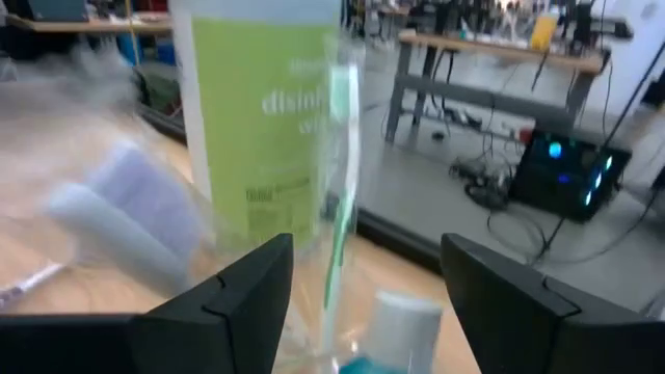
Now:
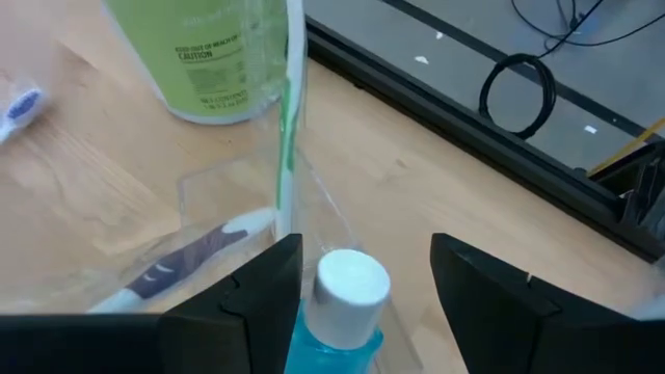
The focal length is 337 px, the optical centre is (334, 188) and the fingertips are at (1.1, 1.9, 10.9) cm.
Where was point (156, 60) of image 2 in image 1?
[226, 200]
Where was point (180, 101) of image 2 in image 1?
[232, 239]
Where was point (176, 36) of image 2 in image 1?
[249, 180]
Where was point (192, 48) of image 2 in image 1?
[259, 191]
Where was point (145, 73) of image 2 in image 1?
[210, 216]
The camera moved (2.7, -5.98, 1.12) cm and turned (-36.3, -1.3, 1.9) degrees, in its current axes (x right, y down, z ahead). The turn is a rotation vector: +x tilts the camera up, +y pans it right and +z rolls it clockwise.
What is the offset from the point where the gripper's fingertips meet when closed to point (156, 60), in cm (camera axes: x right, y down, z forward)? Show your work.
Match in image 1: (226, 200)
Lens distortion: small
With the camera's turn undone = (226, 200) rotated by (36.3, 1.3, -1.9) degrees = (210, -36)
Parallax in y = -36 - 60 = -96 px
Pixels from centre = -36 - 188 = -224 px
Depth = (focal length · move down - pixels from centre · move ahead) / parallax = (337 · (-5.98) - (-224) · 1.12) / (-96) = (-2015.26 - (-250.88)) / (-96) = -1764.38 / (-96) = 18.4 cm
Right of the camera = (x - centre x) · depth / focal length = (156 - 334) · 18.4 / 337 = -9.7 cm
Down from the camera = (y - centre y) · depth / focal length = (60 - 188) · 18.4 / 337 = -7.0 cm
Offset = (right, down, depth) - fingertips = (-9.7, -7.0, 18.4) - (1.1, 1.9, 10.9) = (-10.8, -8.9, 7.5) cm
Between the fingers? no
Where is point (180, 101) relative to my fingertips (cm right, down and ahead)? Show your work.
Match in image 1: (232, 239)
Lens distortion: small
With the camera's turn undone = (232, 239) rotated by (36.3, 1.3, -1.9) degrees = (228, 16)
Parallax in y = 16 - 101 = -85 px
Pixels from centre = 16 - 188 = -172 px
Depth = (focal length · move down - pixels from centre · move ahead) / parallax = (337 · (-5.98) - (-172) · 1.12) / (-85) = (-2015.26 - (-192.64)) / (-85) = -1822.62 / (-85) = 21.4 cm
Right of the camera = (x - centre x) · depth / focal length = (180 - 334) · 21.4 / 337 = -9.8 cm
Down from the camera = (y - centre y) · depth / focal length = (101 - 188) · 21.4 / 337 = -5.5 cm
Offset = (right, down, depth) - fingertips = (-9.8, -5.5, 21.4) - (1.1, 1.9, 10.9) = (-10.9, -7.4, 10.5) cm
Between the fingers? no
